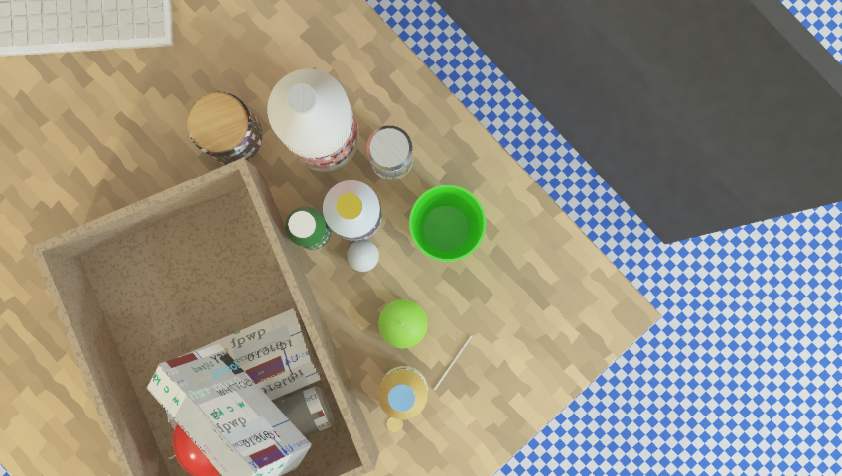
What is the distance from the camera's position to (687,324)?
2.43 metres

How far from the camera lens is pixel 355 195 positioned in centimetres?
150.9

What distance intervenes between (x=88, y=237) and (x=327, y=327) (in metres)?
0.31

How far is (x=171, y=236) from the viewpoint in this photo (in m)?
1.65

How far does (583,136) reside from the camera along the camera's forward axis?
2.29 meters

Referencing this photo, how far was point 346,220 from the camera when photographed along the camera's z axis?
1.53m

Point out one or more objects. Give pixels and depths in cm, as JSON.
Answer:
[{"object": "bottle", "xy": [402, 392], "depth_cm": 147.0}]

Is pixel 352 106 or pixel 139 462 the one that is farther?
pixel 352 106

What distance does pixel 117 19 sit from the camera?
64.88 inches

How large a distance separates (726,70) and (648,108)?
0.39 meters

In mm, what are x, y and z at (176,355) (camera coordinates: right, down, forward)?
(-305, 146, 1639)

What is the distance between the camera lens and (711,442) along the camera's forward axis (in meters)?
2.42

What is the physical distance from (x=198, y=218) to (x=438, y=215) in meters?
0.30

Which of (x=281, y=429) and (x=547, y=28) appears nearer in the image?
(x=281, y=429)

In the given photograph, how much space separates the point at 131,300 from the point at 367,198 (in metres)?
0.34

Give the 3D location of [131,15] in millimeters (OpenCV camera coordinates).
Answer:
(-362, -279, 1646)

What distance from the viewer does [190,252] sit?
64.78 inches

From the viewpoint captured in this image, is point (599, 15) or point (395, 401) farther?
point (599, 15)
